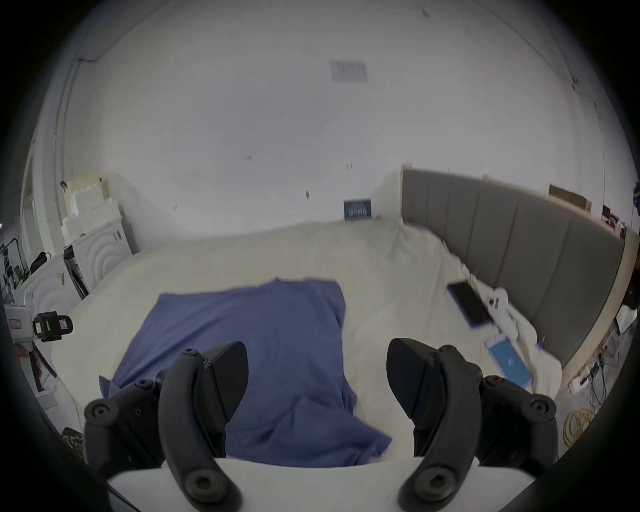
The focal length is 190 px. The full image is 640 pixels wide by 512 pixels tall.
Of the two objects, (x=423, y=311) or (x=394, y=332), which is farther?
(x=423, y=311)

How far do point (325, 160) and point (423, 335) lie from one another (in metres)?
1.04

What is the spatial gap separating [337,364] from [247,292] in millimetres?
347

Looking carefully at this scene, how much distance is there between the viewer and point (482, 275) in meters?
0.45

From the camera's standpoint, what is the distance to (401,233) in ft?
2.71

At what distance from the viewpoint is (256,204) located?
1143 mm

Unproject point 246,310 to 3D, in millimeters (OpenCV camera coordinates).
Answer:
(-199, 147, 477)

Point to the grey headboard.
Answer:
(519, 238)

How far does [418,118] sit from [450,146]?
1.049ft

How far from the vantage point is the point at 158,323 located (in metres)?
0.42

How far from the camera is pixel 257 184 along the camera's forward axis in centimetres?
108.7

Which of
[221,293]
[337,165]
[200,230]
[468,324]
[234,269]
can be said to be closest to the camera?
[468,324]

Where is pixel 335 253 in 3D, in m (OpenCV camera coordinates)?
(0.061, -0.012, 0.737)

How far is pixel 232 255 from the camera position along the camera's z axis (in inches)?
32.09

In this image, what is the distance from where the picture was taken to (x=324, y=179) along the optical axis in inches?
43.26

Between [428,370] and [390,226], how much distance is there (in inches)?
37.06

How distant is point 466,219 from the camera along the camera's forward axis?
51.4 centimetres

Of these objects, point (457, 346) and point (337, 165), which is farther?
point (337, 165)
